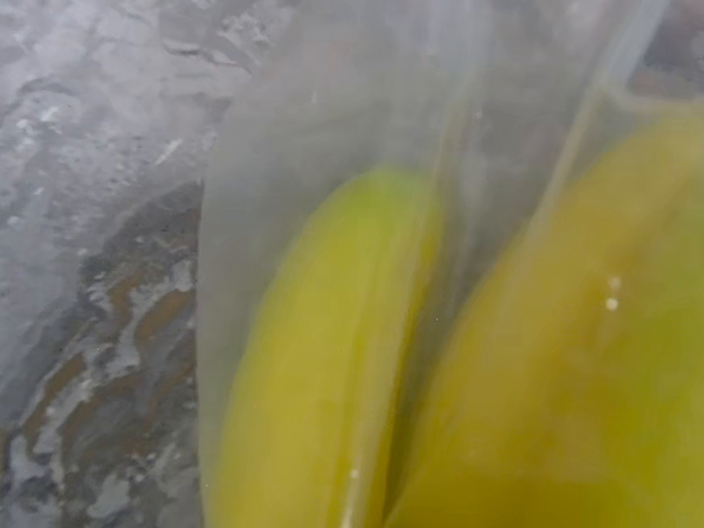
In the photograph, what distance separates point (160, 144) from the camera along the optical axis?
12.3 cm

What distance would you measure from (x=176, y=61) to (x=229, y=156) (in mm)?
23

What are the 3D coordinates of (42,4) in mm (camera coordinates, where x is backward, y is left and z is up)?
(-119, 66, 52)

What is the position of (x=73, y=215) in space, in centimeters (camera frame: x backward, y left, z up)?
(-11.4, 5.8, 0.9)

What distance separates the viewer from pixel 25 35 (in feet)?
0.382

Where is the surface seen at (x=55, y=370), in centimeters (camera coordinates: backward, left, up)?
(-10.9, 5.9, -2.0)

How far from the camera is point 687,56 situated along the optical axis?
0.601 ft

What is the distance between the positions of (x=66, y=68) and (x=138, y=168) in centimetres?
2.5

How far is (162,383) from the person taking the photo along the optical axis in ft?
0.380

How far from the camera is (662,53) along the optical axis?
0.589 ft

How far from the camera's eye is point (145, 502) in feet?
0.365

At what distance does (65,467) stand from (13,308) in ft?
0.102

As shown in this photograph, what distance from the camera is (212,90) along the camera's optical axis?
0.424 feet

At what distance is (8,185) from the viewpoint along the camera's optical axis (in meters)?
0.111

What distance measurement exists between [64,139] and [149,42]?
28 mm

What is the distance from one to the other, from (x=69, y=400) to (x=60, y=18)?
0.075 metres

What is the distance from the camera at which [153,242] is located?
0.392 feet

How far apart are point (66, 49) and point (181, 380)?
0.229 ft
